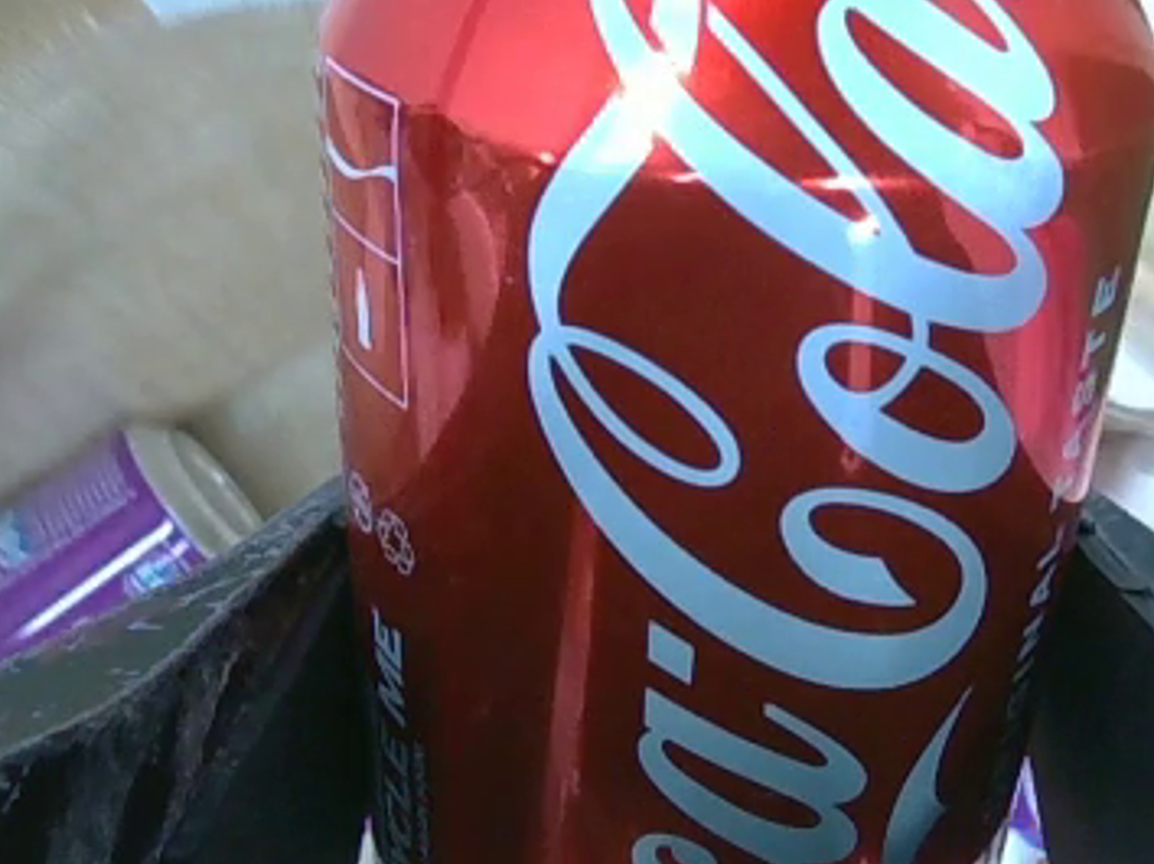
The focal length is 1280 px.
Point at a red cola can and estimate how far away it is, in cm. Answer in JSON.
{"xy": [744, 112], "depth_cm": 7.4}
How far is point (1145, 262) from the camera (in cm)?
44.6
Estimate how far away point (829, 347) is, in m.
0.08
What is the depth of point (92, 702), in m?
0.08
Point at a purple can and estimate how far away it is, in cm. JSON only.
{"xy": [138, 510], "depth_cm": 35.7}
